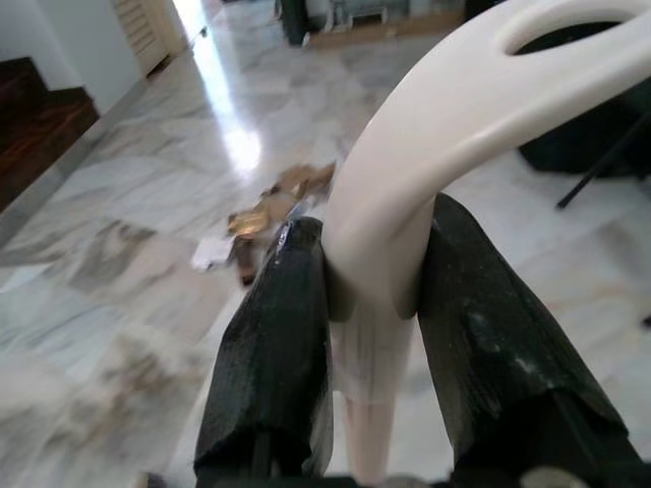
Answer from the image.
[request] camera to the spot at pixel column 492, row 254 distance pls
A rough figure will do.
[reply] 3 inches
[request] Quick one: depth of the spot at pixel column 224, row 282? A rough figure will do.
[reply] 46 inches
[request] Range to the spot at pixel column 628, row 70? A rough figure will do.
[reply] 3 inches
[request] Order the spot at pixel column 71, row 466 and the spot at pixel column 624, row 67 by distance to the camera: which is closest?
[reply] the spot at pixel column 624, row 67
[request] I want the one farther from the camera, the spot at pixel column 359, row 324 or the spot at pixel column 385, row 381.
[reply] the spot at pixel column 385, row 381
